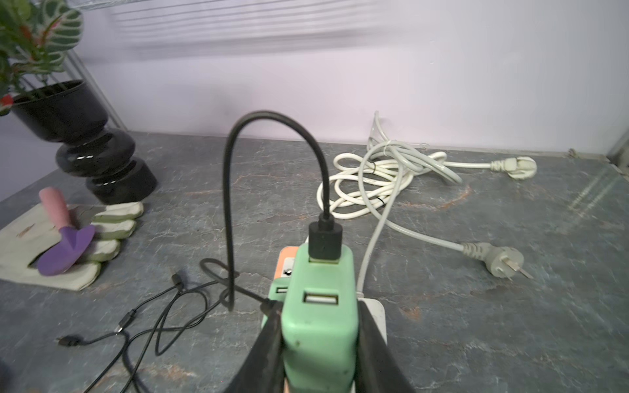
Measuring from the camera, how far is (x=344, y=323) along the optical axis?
0.068 metres

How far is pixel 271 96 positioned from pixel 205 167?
0.205 meters

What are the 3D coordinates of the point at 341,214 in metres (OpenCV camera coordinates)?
(0.038, 0.032, 0.324)

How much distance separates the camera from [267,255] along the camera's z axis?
0.297m

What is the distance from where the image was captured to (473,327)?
0.709 feet

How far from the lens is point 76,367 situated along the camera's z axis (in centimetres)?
22.4

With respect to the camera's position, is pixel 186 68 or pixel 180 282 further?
pixel 186 68

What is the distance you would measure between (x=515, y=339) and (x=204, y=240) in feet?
1.232

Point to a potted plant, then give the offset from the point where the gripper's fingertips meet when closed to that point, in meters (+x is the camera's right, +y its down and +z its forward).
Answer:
[85,136], offset (-0.353, -0.128, 0.240)

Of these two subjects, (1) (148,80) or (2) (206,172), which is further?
(1) (148,80)

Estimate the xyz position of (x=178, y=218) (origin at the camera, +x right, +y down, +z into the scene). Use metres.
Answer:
(-0.229, 0.043, 0.365)

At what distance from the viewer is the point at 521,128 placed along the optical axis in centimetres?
39.6

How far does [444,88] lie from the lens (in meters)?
0.392

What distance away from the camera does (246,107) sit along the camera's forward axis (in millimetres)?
538

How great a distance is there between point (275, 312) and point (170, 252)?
0.304 meters

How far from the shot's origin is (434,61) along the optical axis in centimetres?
37.4

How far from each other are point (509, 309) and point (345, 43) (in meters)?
0.422

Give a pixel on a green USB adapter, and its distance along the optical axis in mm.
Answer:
(318, 316), 70 mm

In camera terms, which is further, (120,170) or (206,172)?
(206,172)

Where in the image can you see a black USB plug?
[324,241]
